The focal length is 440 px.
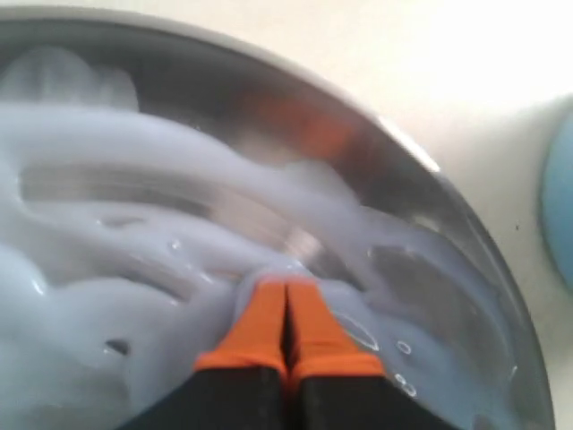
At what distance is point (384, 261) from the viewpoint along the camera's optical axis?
0.433ft

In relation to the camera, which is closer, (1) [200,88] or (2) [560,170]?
(1) [200,88]

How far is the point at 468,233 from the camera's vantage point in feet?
0.454

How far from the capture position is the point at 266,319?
93 millimetres

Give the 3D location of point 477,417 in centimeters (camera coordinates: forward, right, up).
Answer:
(13.9, 6.0, -7.0)

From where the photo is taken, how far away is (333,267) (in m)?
0.129

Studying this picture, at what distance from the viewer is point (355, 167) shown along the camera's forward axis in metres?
0.129

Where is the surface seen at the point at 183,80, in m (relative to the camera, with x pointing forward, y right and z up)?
(0.115, -0.026, 0.030)

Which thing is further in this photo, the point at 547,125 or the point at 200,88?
the point at 547,125

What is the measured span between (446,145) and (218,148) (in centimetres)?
7.1

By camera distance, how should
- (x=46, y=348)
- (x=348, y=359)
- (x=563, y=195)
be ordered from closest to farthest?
(x=348, y=359)
(x=46, y=348)
(x=563, y=195)

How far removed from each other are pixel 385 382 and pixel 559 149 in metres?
0.109

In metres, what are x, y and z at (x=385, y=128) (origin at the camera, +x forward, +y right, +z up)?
(0.132, 0.030, 0.020)

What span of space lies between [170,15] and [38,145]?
0.047m

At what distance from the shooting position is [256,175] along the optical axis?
12.3cm

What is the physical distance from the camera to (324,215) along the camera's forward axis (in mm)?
128

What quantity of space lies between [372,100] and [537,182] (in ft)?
0.208

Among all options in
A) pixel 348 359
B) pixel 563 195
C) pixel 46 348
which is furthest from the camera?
pixel 563 195

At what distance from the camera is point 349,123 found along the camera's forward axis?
0.420 feet

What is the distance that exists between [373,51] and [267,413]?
4.12 inches

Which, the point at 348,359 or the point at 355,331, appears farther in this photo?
the point at 355,331

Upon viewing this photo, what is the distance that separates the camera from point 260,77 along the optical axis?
12.0 centimetres

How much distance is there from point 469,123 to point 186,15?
90 mm
